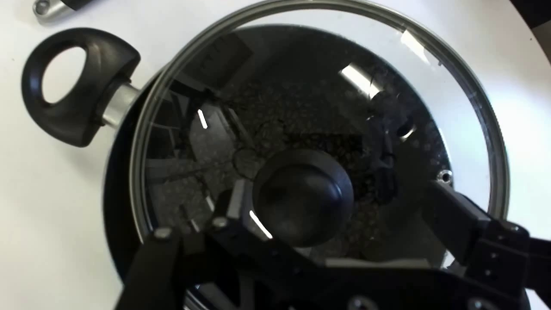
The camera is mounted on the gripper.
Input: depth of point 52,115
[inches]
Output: 9.5 in
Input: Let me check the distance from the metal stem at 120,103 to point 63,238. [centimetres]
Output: 16.1 cm
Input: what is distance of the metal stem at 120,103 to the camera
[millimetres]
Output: 256 mm
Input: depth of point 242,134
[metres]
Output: 0.242 m
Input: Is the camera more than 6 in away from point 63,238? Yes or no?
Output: yes
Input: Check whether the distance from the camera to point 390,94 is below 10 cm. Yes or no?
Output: no
